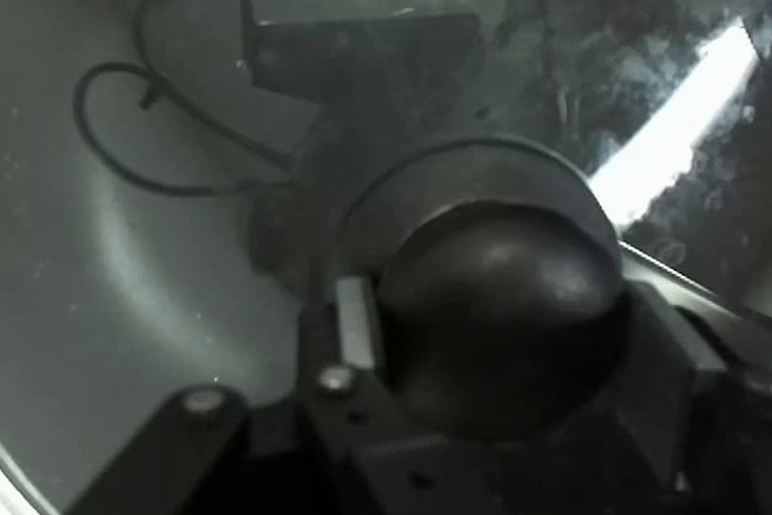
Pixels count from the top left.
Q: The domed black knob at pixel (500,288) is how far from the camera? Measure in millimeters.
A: Around 147 mm
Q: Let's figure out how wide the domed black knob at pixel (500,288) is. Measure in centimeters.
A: Around 4.2 cm
